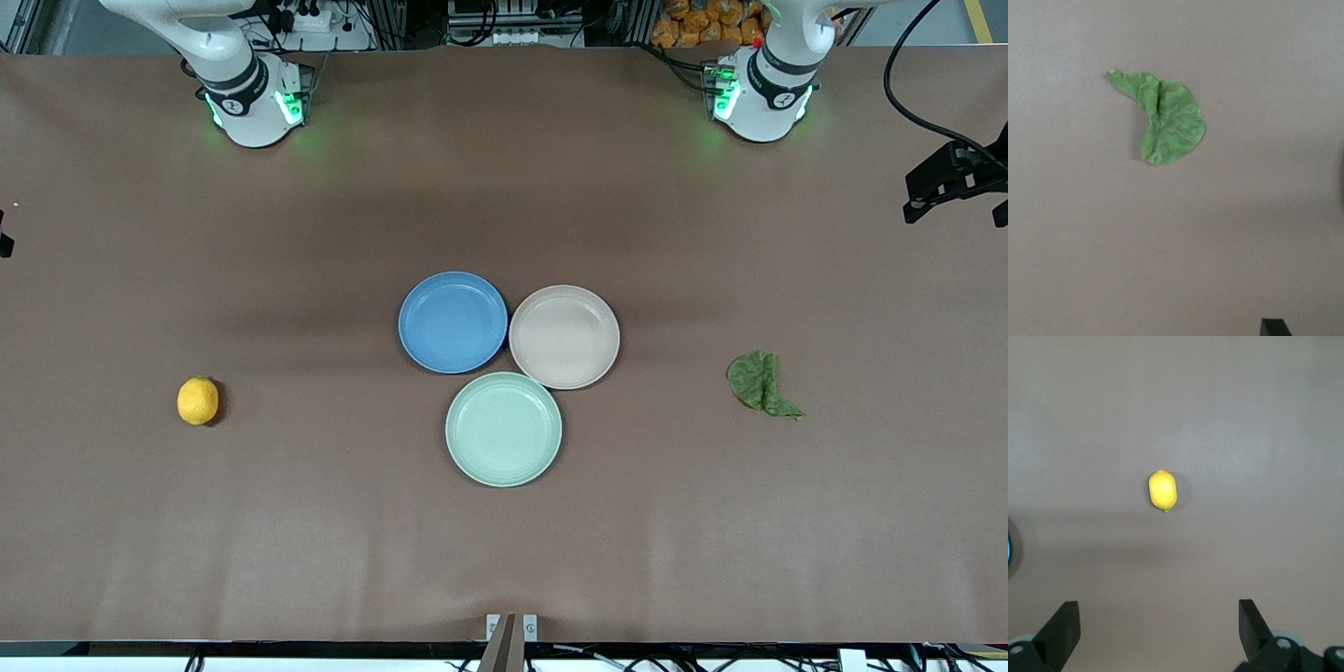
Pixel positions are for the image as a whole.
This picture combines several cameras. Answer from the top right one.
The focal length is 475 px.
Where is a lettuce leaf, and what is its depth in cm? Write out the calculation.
Position in the image: (1166, 120)
Opposite edges: (1143, 71), (1181, 157)
Apparent size = √((1181 - 1143)² + (157 - 71)²) = 94 px
True size ≈ 12.2 cm
Distance from the camera = focal length × true size / apparent size = 475 × 12.2 / 94 = 61.6 cm
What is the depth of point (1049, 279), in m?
0.654
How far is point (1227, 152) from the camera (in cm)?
63.0
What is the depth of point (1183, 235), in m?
0.645
